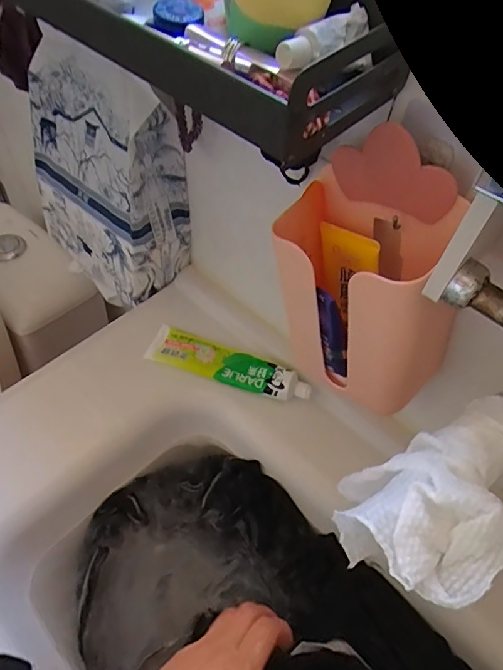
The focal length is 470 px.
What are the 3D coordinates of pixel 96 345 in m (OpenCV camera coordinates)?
(-0.192, 0.013, 0.580)

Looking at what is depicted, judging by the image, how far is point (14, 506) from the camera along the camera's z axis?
0.47 metres

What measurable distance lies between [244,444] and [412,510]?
361 mm

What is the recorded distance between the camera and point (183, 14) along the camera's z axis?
1.011 feet

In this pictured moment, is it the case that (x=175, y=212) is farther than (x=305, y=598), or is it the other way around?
(x=175, y=212)

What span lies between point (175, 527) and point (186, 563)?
0.04 m

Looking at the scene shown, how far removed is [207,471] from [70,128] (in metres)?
0.44

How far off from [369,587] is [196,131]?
1.640ft

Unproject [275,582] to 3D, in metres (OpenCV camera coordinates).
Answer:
(0.026, 0.263, 0.495)

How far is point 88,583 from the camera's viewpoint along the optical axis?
47.5 cm

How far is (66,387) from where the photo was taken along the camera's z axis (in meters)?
0.55

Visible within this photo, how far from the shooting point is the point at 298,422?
22.01 inches

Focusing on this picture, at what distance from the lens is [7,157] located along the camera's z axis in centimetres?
99.8

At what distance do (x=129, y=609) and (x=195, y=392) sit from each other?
0.23 meters

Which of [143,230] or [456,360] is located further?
[143,230]

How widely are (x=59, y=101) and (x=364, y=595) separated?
655 millimetres

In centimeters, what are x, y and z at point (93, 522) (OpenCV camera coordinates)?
(-17.2, 20.4, 50.8)

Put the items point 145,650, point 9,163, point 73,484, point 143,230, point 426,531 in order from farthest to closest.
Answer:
point 9,163 → point 143,230 → point 73,484 → point 145,650 → point 426,531

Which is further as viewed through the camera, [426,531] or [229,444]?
[229,444]

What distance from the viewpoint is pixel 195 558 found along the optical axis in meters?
0.50

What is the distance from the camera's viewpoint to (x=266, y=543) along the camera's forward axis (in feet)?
1.68

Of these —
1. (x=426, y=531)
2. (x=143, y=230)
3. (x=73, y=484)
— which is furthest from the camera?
(x=143, y=230)

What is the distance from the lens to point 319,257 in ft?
1.33
